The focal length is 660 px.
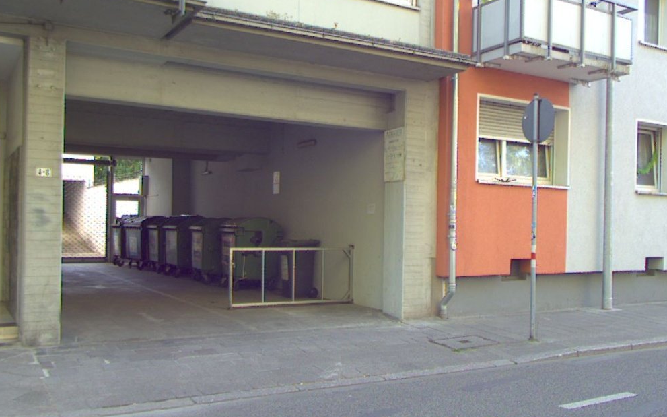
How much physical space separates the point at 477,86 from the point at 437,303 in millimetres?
3366

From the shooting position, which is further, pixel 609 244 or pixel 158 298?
pixel 609 244

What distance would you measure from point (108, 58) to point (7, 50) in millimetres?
1171

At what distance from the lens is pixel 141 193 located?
70.4 feet

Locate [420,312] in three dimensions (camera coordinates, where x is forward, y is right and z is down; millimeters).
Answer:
(10158, 1348, 1543)

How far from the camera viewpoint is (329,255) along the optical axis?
40.0ft

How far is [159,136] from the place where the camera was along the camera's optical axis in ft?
43.9

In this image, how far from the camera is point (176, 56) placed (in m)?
8.61

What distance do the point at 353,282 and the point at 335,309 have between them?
1.31 metres

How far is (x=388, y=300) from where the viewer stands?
1022 centimetres

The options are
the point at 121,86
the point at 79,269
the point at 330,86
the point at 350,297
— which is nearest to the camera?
the point at 121,86

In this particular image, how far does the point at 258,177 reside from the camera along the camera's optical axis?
14914mm

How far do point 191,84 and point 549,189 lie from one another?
20.7 feet

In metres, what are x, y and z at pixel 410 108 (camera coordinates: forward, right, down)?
(10.17, 1.19, -1.47)

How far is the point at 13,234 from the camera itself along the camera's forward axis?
7.62 meters

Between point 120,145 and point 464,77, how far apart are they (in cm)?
861

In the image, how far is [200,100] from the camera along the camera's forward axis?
8985 mm

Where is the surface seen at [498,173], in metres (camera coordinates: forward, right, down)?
(11.31, 2.81, -0.57)

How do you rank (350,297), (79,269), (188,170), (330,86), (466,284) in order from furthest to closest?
(188,170) > (79,269) > (350,297) > (466,284) > (330,86)

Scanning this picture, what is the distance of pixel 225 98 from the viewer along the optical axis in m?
9.19

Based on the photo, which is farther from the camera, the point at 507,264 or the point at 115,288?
the point at 115,288

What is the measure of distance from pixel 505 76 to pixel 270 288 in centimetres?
572
